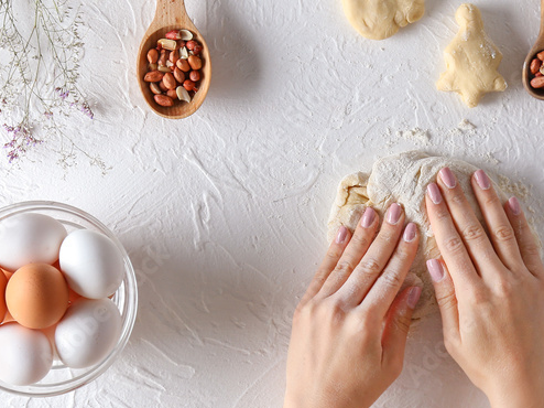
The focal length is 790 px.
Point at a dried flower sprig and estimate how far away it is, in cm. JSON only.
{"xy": [10, 56], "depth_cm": 51.7}
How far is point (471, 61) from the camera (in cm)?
51.5
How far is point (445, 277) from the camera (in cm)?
50.9
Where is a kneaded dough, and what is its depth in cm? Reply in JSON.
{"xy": [409, 195], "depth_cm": 51.4}
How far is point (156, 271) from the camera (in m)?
0.52
